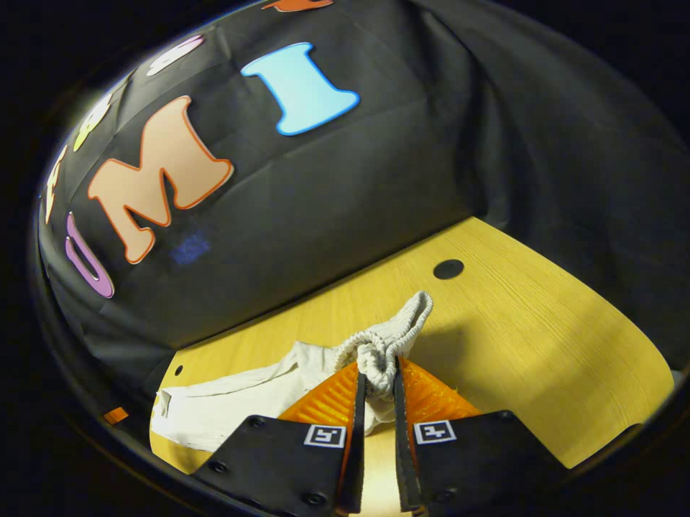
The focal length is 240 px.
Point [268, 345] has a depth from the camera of 0.448 m.
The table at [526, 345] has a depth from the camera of 0.184 m.
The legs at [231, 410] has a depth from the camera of 0.293 m.
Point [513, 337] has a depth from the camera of 0.203 m.
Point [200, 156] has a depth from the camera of 0.361 m.
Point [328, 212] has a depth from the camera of 0.442 m.
